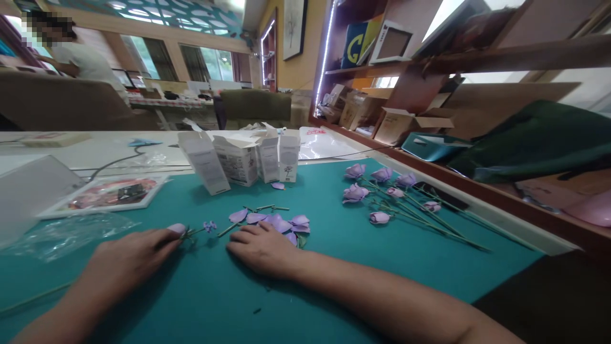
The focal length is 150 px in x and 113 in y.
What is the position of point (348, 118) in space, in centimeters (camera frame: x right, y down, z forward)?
(29.2, -48.4, 100.8)

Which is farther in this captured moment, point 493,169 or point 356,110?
point 356,110

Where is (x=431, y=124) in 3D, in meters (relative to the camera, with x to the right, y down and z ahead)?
(0.561, -0.280, 0.662)

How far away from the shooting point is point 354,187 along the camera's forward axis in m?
0.429

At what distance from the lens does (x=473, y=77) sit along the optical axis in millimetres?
1873

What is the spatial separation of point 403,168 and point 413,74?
0.502 m

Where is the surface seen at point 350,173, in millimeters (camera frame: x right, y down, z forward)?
(166, 6, 545)

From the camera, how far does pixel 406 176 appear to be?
53.9cm

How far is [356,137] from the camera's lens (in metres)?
0.958

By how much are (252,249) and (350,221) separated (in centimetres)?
24.9

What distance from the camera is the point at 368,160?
0.837m

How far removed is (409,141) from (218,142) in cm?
75.9

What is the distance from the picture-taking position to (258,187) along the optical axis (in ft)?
1.639

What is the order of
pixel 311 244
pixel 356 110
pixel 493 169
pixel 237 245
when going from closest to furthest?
1. pixel 237 245
2. pixel 311 244
3. pixel 493 169
4. pixel 356 110

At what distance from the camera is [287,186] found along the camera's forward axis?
518 millimetres

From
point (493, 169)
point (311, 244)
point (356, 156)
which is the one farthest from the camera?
point (356, 156)

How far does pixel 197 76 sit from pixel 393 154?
762.6 centimetres

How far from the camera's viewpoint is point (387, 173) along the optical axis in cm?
55.1

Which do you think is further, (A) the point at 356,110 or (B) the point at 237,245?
(A) the point at 356,110

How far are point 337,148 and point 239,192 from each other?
0.680m

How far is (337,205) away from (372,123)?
0.879 m

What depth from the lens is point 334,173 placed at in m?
0.657

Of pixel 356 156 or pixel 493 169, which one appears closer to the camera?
pixel 493 169
